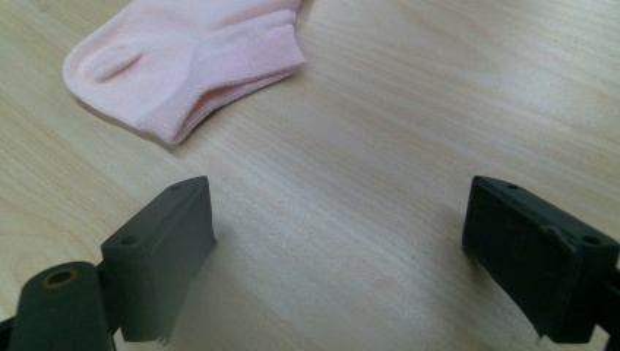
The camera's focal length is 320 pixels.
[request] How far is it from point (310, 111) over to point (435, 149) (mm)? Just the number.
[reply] 50
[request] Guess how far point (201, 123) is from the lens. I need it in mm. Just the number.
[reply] 125
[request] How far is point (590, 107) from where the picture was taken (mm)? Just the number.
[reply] 127
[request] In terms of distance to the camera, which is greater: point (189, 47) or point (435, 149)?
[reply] point (189, 47)
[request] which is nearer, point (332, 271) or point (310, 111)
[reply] point (332, 271)
